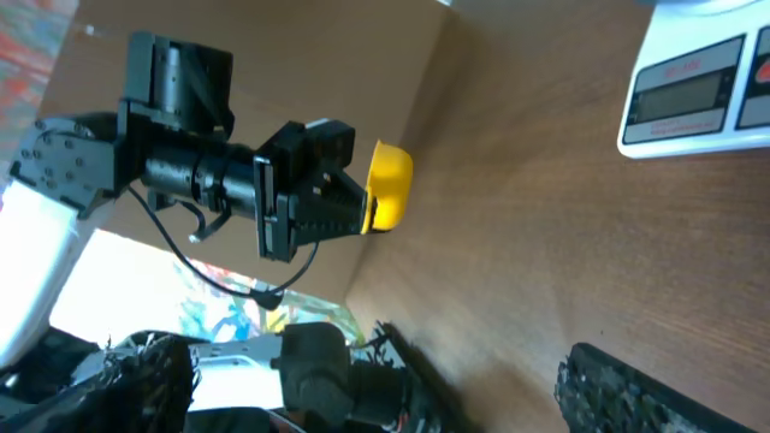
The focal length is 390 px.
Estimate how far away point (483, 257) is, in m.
0.433
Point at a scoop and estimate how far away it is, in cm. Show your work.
Position in the image: (390, 187)
Endpoints: (379, 231), (396, 147)
Apparent size = sqrt((396 - 379)**2 + (231 - 147)**2) = 86 px
Physical size ~ 6.2 cm
Depth = focal length * physical size / apparent size = 390 * 6.2 / 86 = 28.1 cm
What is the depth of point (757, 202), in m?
0.200
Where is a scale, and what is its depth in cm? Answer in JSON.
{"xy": [692, 98], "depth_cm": 23.5}
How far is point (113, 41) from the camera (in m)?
0.831
